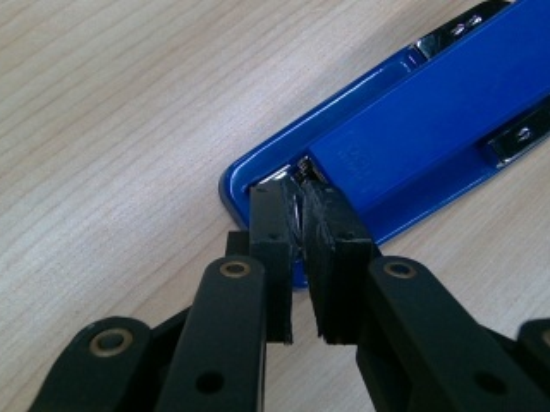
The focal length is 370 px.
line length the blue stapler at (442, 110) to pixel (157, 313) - 11.3 cm
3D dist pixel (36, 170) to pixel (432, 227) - 14.2 cm
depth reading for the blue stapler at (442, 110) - 12.0 cm
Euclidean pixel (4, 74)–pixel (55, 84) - 1.9 cm
